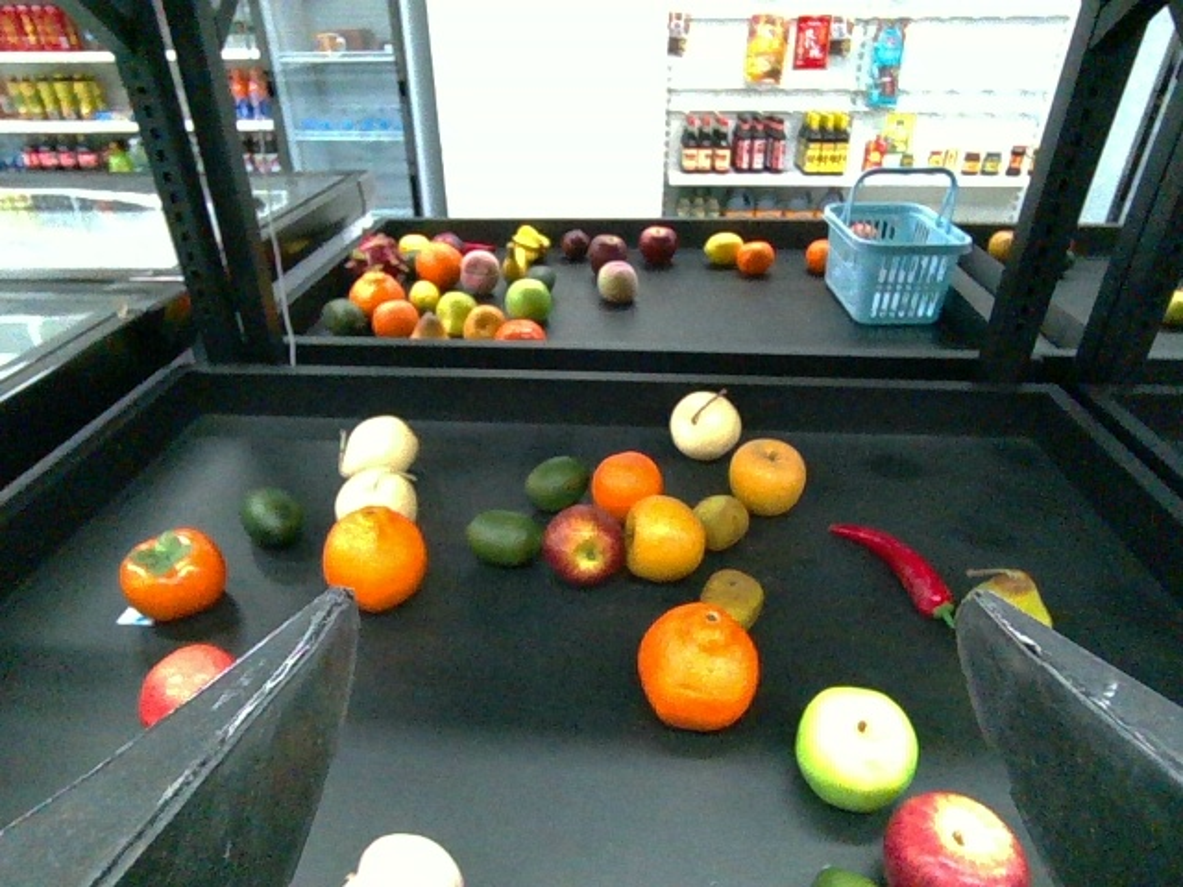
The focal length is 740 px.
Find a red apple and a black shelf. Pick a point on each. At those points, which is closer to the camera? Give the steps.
Red apple: pixel (583, 544), depth ≈ 71.6 cm
Black shelf: pixel (557, 741), depth ≈ 58.6 cm
Comparison: 58.6 < 71.6
Closer: black shelf
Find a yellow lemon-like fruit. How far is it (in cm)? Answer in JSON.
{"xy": [664, 536], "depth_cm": 72.1}
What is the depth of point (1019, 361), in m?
1.011
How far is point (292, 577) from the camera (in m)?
0.761
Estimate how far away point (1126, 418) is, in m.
0.918
